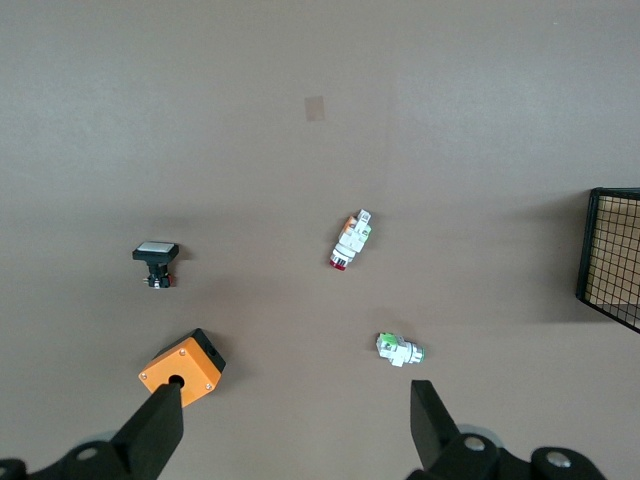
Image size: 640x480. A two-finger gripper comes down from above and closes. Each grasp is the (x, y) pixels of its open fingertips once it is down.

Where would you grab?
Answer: [[371, 337], [426, 354]]

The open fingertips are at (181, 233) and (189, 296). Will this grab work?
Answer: No

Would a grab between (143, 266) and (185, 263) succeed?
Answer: Yes

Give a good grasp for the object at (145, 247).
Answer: [[153, 289], [158, 236]]

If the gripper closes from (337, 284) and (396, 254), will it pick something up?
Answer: No

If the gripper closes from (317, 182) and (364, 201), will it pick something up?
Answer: No

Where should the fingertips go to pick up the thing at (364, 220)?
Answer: [[333, 229], [366, 247]]

